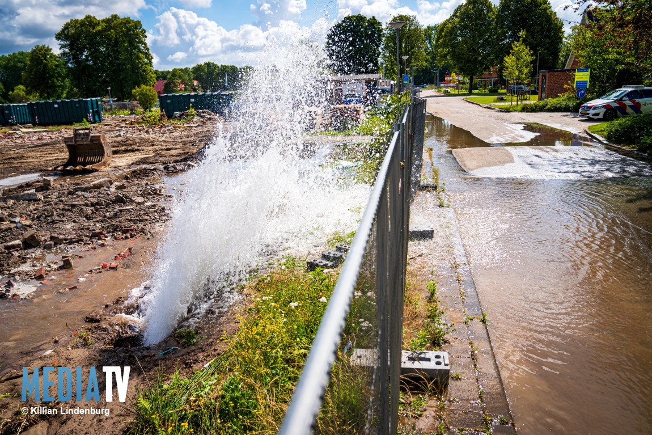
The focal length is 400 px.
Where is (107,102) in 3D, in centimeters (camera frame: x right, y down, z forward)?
(-3244, -1700, 5997)

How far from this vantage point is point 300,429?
56 cm

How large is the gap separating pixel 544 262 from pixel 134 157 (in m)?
19.1

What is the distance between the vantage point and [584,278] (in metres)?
5.15

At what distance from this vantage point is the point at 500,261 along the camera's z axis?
5711mm

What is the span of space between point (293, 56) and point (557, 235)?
13.0 m

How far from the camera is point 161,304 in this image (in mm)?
5508

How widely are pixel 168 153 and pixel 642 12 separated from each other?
64.0ft

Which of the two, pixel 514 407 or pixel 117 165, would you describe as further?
pixel 117 165

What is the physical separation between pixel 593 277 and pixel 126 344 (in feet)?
19.2

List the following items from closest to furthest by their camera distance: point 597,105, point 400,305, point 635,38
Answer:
point 400,305 < point 635,38 < point 597,105

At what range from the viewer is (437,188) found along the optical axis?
383 inches

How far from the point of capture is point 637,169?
10742mm

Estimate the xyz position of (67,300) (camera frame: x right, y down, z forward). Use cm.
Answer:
(-397, 128, 621)

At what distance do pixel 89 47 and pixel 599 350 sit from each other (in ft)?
274

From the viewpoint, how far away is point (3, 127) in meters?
41.0

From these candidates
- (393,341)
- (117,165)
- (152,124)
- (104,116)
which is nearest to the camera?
(393,341)

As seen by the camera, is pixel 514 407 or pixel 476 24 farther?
pixel 476 24

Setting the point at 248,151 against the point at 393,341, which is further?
the point at 248,151

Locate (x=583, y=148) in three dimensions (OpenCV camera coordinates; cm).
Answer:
(903, -240, 1416)

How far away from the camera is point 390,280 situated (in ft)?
6.51

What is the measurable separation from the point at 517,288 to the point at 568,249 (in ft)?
5.29

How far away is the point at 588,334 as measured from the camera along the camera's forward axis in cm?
405
